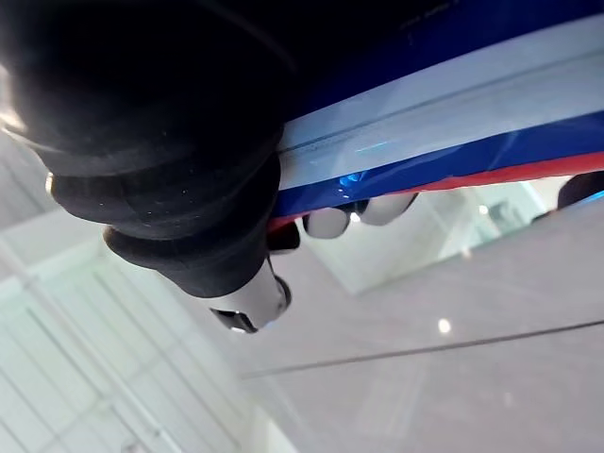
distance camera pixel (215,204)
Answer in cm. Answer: 6.6
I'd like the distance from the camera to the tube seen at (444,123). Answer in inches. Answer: 2.7
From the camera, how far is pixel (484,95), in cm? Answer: 6.1
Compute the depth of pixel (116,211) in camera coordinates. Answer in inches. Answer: 2.5
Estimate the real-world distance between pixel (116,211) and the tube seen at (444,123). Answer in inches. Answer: 3.1
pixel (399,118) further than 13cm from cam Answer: No.
